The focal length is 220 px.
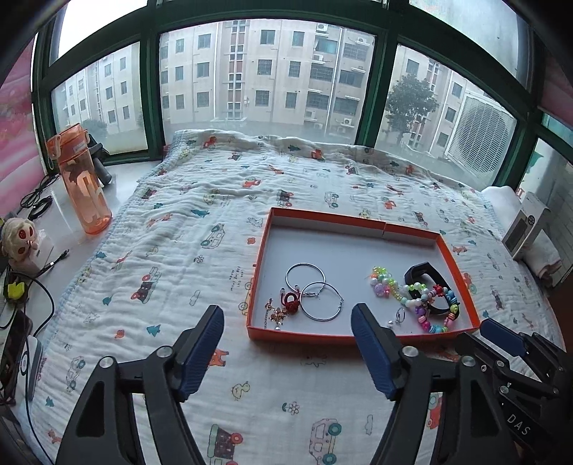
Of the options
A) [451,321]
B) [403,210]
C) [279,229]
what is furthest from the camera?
[403,210]

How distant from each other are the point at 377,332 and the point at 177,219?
0.330 metres

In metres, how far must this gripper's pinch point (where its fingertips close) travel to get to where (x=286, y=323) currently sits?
0.106

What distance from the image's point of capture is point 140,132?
1.671 ft

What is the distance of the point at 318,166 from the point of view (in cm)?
49.9

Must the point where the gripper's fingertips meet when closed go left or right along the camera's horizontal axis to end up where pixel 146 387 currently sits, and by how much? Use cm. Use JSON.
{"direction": "left", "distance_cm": 4.4}

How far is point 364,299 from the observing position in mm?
256

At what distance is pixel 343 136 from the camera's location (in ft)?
1.744

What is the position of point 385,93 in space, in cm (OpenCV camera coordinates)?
(24.4, -38.7, 40.5)

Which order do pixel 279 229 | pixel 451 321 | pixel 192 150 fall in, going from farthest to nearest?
pixel 192 150 > pixel 279 229 > pixel 451 321

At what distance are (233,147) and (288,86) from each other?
0.215 m

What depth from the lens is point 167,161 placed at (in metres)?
0.436

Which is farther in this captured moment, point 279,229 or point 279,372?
point 279,229

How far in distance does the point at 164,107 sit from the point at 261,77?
294mm

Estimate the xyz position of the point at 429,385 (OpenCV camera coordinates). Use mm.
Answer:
(47, 45, 50)

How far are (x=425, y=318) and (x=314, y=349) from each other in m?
0.145

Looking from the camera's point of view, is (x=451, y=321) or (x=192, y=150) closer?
(x=451, y=321)

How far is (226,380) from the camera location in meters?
0.176

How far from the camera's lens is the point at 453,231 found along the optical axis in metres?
0.389

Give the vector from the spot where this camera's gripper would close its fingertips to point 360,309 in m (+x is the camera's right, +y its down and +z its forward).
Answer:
(0.035, -0.006, -0.033)

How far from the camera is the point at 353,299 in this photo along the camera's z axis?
0.836 ft

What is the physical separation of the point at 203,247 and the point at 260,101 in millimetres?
425

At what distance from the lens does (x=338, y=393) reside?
175 millimetres

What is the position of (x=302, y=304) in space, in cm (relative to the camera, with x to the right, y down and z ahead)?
(1.8, 6.3, 24.5)

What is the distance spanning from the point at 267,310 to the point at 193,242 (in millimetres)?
151

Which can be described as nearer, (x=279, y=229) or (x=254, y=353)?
(x=254, y=353)

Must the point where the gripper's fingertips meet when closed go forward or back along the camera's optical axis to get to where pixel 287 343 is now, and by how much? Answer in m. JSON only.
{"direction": "forward", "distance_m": 0.080}
